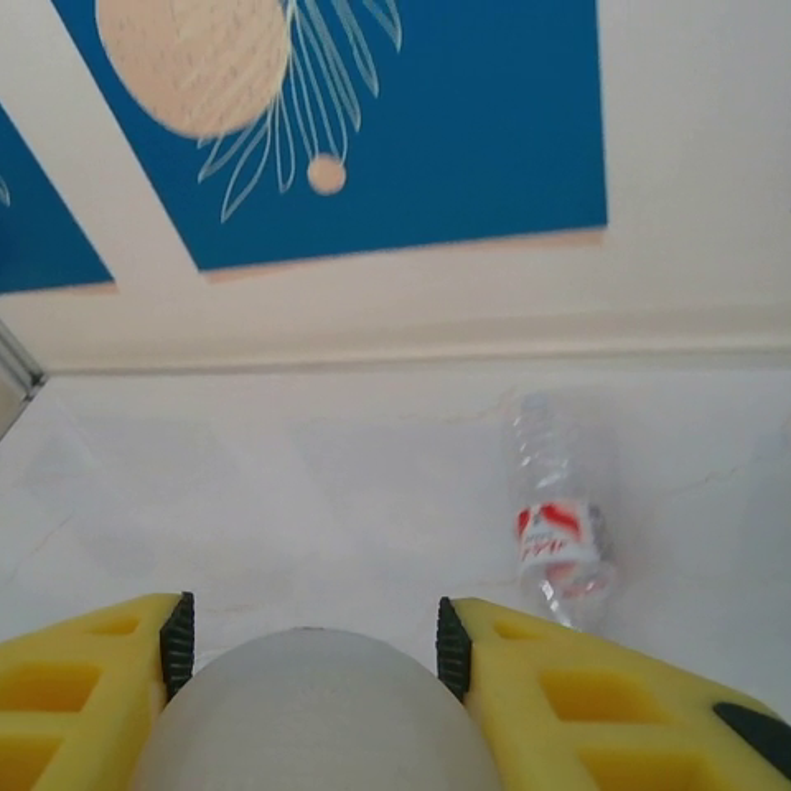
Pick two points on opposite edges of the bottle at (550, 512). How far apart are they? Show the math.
Real size ≈ 5.4 cm
Endpoints: (516, 516), (598, 508)
Apparent size = sqrt((598 - 516)^2 + (516 - 508)^2) = 82 px
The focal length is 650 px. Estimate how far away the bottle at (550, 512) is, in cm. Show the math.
Depth = focal length * real size / apparent size = 650 * 5.4 / 82 = 42.8 cm
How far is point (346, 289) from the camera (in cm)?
66.8
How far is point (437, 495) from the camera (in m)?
0.557
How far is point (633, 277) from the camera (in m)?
0.552
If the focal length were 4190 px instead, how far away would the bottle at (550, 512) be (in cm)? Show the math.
Depth = focal length * real size / apparent size = 4190 * 5.4 / 82 = 275.9 cm
